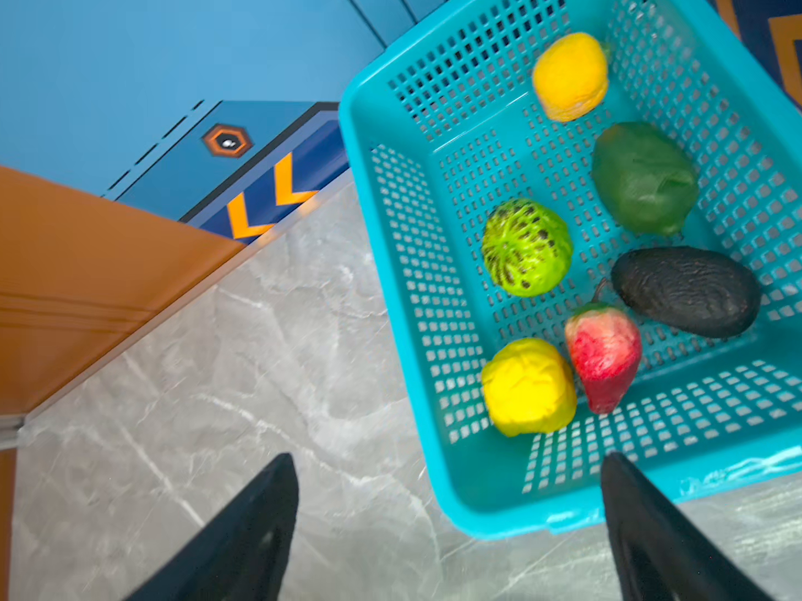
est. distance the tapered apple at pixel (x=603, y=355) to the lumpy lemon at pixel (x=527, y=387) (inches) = 2.1
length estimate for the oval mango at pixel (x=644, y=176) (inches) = 3.5
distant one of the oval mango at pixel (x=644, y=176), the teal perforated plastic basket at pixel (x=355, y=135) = teal perforated plastic basket
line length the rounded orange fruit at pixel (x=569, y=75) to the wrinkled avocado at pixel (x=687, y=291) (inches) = 7.1
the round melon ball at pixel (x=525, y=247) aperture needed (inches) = 2.8
